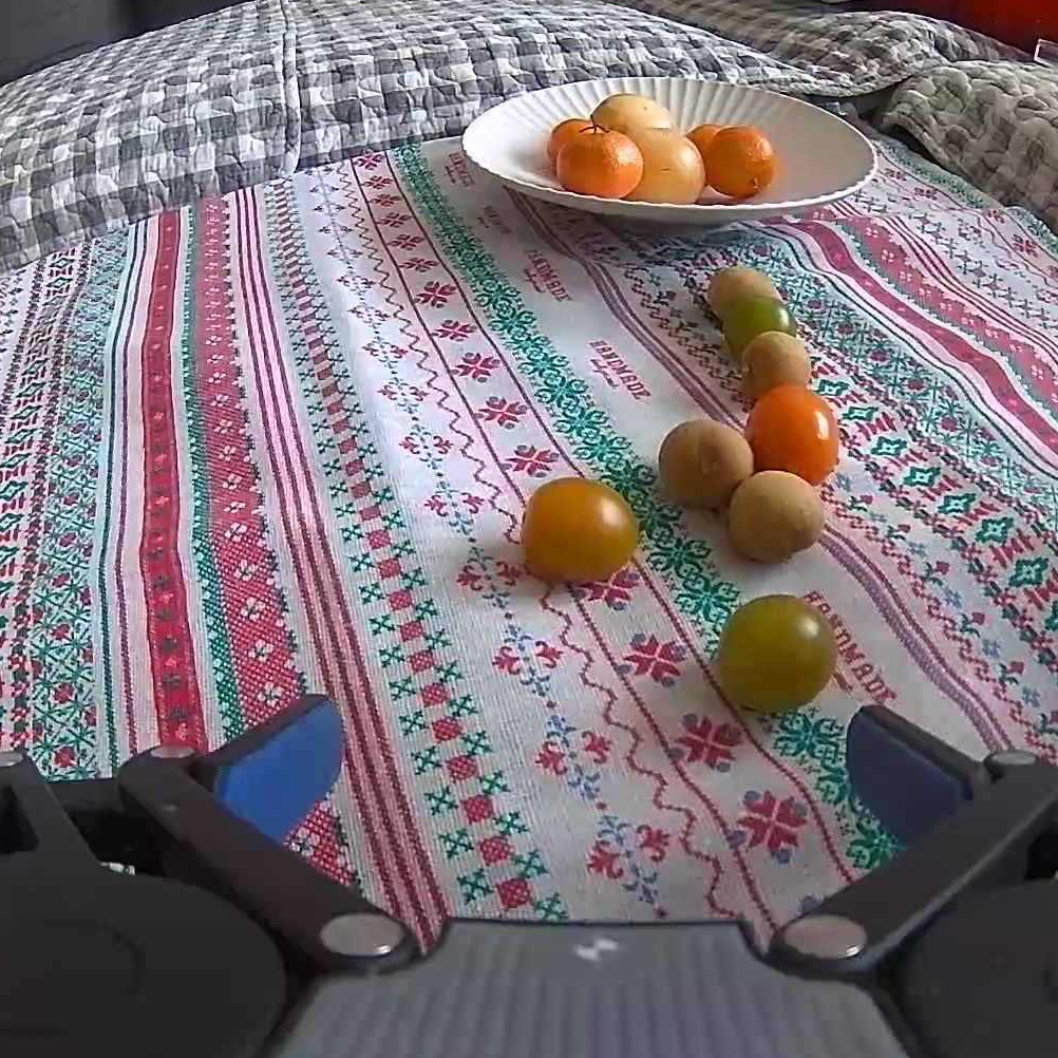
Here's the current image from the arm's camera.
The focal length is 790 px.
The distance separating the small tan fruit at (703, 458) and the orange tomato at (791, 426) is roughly 3 cm.
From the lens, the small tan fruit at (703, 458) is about 23 cm away.
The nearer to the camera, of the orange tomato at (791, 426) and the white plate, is the orange tomato.
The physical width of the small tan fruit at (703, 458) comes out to 3 cm.
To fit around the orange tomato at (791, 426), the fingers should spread 3 cm.
